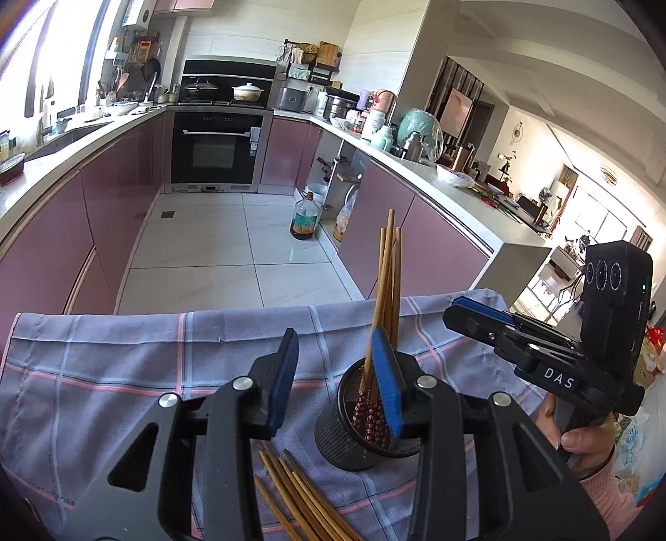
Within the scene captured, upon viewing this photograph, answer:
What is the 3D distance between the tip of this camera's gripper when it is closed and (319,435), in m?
0.143

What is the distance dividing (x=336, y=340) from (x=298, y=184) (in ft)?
7.275

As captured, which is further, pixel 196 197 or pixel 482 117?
pixel 482 117

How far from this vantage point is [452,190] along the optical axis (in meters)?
0.923

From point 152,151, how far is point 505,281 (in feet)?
7.551

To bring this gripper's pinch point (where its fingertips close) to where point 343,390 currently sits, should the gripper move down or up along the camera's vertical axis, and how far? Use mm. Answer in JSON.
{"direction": "down", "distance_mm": 58}

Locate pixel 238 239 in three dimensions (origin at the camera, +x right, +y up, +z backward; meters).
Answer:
(-0.659, 0.204, -1.652)

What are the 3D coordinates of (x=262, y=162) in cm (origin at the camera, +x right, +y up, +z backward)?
(-64.7, 94.9, -208.0)

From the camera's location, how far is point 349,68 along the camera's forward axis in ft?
6.268

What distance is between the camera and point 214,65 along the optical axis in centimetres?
158.4

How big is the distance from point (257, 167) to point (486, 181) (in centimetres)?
253.2

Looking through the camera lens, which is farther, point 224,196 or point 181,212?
point 224,196

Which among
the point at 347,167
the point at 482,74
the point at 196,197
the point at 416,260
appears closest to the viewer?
the point at 416,260

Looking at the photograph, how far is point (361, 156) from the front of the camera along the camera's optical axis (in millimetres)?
1384

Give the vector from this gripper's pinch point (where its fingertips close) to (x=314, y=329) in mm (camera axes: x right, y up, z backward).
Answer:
(-26, -43, -194)

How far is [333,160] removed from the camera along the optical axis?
68.23 inches

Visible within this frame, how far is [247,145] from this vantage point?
191.6 centimetres

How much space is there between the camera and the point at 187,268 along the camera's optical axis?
131.0 centimetres

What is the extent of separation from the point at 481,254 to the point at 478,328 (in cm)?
65.2

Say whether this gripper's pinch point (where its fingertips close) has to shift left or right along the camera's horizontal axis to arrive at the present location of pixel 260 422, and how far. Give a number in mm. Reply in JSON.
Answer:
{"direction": "left", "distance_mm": 23}

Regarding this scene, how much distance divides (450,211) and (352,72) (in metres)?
1.991

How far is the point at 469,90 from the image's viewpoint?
273.8cm

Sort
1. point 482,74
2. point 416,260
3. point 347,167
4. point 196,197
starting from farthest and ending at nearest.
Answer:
point 482,74, point 196,197, point 347,167, point 416,260

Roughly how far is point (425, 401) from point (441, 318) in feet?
1.229

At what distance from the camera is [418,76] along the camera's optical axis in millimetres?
1320

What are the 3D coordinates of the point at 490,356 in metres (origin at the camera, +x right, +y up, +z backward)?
(0.271, -0.152, -0.367)

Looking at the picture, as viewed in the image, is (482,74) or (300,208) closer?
(300,208)
